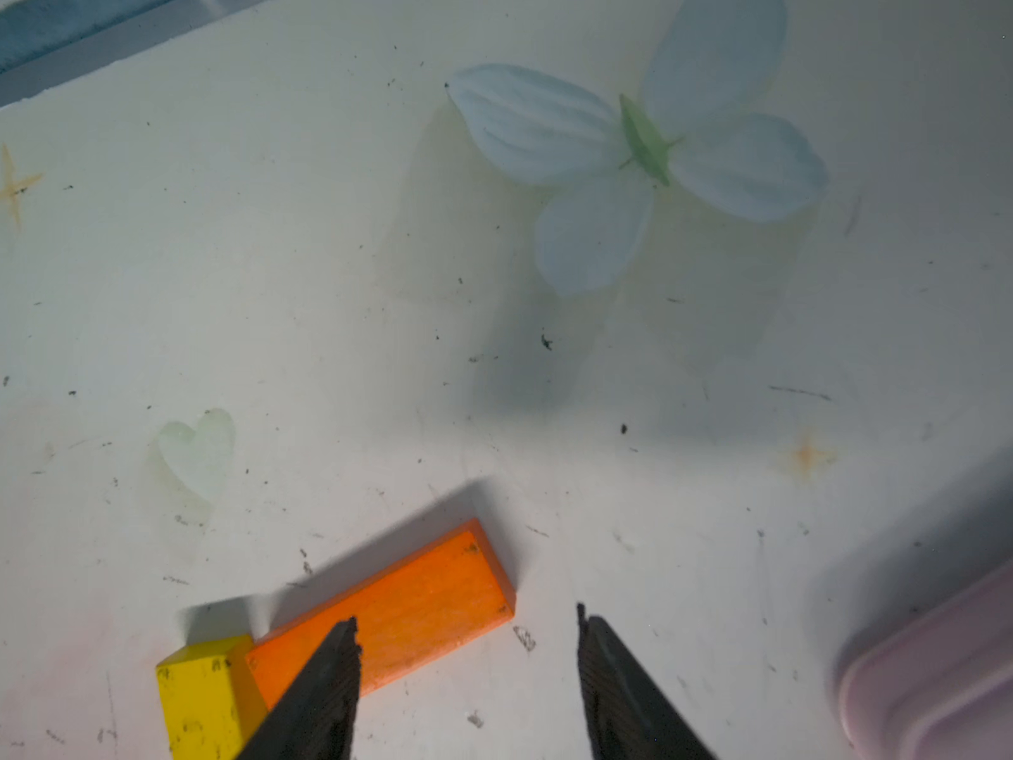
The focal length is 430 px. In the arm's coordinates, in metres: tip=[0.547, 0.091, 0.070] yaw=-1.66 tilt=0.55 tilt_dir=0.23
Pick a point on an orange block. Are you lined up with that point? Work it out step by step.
Orange block: at (442, 595)
Spot straight below the gripper: (481, 576)
Offset right in the image ≈ -0.013 m
Offset up in the image ≈ -0.006 m
Image right, in the arm's axes = (cos(yaw), sin(yaw)) = (cos(-1.66), sin(-1.66)) = (-0.089, -0.996)
Image up, in the arm's axes = (-sin(yaw), cos(yaw)) = (0.996, -0.089)
Move = offset right * image right + offset up * image up = -0.013 * (-0.089, -0.996) + (-0.006) * (0.996, -0.089) = (-0.005, 0.013) m
Goal = tip + move = (0.547, 0.091) + (-0.005, 0.013) = (0.542, 0.104) m
Length of the move = sqrt((-0.005)^2 + 0.013^2) = 0.014 m
Lined up (within 0.02 m)? 0.014 < 0.02, so yes
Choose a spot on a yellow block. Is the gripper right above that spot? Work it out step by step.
Yellow block: at (214, 705)
Spot straight below the gripper: (481, 576)
Offset right in the image ≈ -0.093 m
Offset up in the image ≈ -0.047 m
Image right, in the arm's axes = (cos(yaw), sin(yaw)) = (cos(-1.66), sin(-1.66)) = (-0.089, -0.996)
Image up, in the arm's axes = (-sin(yaw), cos(yaw)) = (0.996, -0.089)
Move = offset right * image right + offset up * image up = -0.093 * (-0.089, -0.996) + (-0.047) * (0.996, -0.089) = (-0.039, 0.097) m
Goal = tip + move = (0.547, 0.091) + (-0.039, 0.097) = (0.508, 0.188) m
Length of the move = sqrt((-0.039)^2 + 0.097^2) = 0.105 m
Lined up (within 0.02 m)? 0.105 >= 0.02, so no
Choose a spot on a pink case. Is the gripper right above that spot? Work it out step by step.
Pink case: at (953, 692)
Spot straight below the gripper: (481, 576)
Offset right in the image ≈ 0.118 m
Offset up in the image ≈ -0.018 m
Image right, in the arm's axes = (cos(yaw), sin(yaw)) = (cos(-1.66), sin(-1.66)) = (-0.089, -0.996)
Image up, in the arm's axes = (-sin(yaw), cos(yaw)) = (0.996, -0.089)
Move = offset right * image right + offset up * image up = 0.118 * (-0.089, -0.996) + (-0.018) * (0.996, -0.089) = (-0.028, -0.116) m
Goal = tip + move = (0.547, 0.091) + (-0.028, -0.116) = (0.519, -0.025) m
Length of the move = sqrt((-0.028)^2 + (-0.116)^2) = 0.119 m
Lined up (within 0.02 m)? 0.119 >= 0.02, so no
